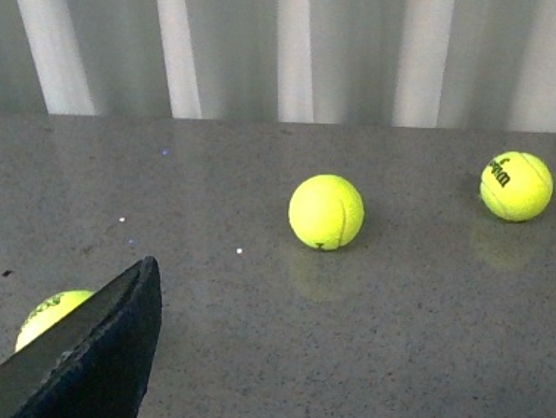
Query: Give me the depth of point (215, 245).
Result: Approximately 0.553 meters
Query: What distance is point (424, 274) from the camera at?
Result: Approximately 0.511 meters
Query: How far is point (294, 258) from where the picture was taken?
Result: Approximately 0.534 meters
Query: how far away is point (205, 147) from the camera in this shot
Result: Approximately 0.699 meters
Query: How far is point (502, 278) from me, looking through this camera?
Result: Approximately 0.505 meters
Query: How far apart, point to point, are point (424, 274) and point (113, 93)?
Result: Approximately 0.483 meters
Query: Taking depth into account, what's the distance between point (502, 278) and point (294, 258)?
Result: Approximately 0.184 meters
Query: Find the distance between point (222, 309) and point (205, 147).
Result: Approximately 0.264 meters
